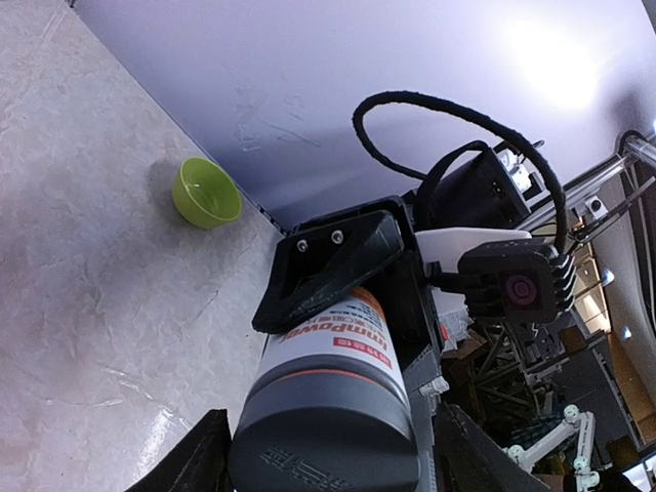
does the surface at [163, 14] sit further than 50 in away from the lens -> no
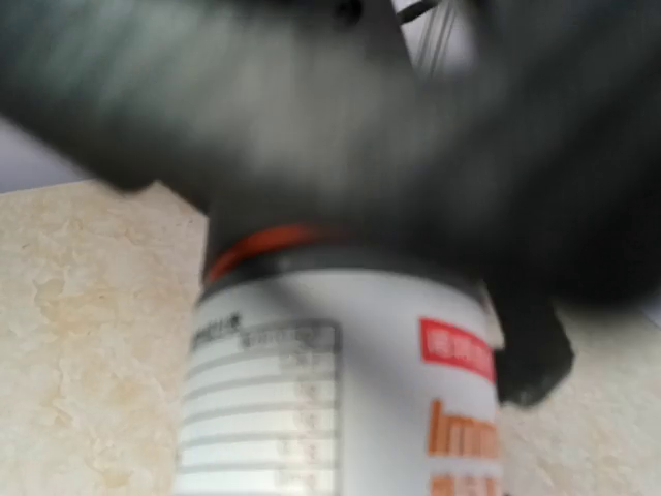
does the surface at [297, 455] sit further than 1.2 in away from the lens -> yes
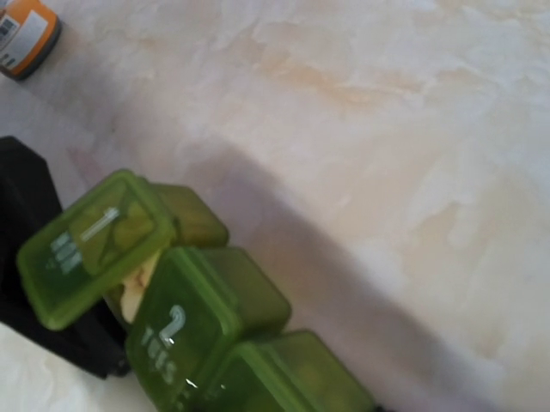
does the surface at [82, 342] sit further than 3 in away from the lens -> yes
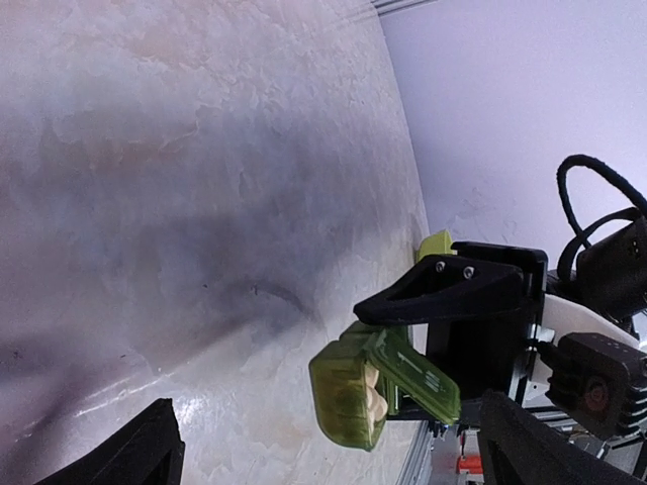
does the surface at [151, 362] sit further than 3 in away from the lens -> yes
